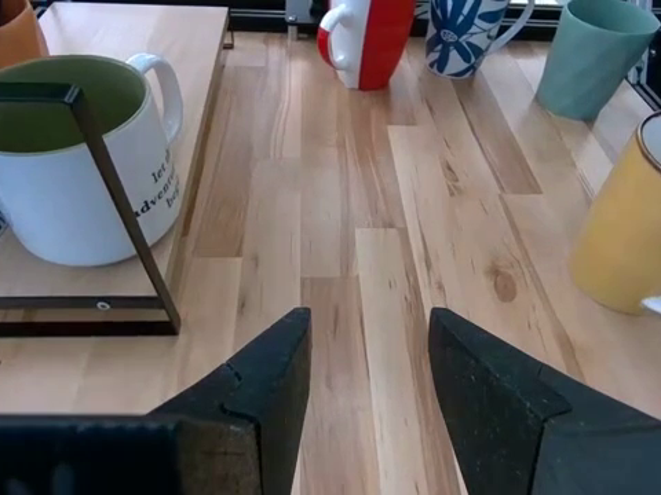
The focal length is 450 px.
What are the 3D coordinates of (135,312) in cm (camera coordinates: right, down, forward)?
(-12.7, 4.3, 29.1)

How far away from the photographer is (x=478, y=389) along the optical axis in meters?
0.078

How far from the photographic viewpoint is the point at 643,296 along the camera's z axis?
301 mm

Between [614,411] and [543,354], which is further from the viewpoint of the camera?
[543,354]

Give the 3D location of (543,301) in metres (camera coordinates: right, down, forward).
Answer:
(0.157, 0.040, 0.327)

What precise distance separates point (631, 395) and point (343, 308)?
0.195 meters

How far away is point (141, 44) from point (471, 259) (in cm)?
38.7

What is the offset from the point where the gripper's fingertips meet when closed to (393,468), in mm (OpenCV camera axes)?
(24, 104, 139)

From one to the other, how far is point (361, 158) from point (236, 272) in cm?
17.0

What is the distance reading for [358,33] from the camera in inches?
17.36

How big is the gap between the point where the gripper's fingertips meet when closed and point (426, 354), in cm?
20.0

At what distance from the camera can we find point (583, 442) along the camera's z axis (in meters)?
0.052

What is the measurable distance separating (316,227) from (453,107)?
0.236m

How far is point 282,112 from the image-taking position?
0.469 meters

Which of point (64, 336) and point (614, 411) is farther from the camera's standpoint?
point (64, 336)

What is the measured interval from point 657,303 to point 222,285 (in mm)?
299

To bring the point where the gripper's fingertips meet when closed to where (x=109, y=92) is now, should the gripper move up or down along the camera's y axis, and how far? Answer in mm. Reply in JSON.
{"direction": "up", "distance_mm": 109}

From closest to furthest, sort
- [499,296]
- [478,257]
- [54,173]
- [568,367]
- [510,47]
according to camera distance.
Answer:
[54,173]
[568,367]
[499,296]
[478,257]
[510,47]

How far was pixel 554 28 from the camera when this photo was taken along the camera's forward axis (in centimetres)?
59.9

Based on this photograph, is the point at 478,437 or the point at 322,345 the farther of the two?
the point at 322,345

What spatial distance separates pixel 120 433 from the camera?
3.5 cm

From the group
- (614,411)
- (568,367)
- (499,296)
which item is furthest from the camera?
(499,296)

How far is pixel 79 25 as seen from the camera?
47.4 cm

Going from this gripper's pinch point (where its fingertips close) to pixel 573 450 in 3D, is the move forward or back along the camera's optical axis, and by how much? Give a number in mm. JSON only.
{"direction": "back", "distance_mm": 56}

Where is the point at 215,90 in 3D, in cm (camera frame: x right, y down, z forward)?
(-12.5, -17.1, 48.7)

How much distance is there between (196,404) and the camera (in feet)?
0.202

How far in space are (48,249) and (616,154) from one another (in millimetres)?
501
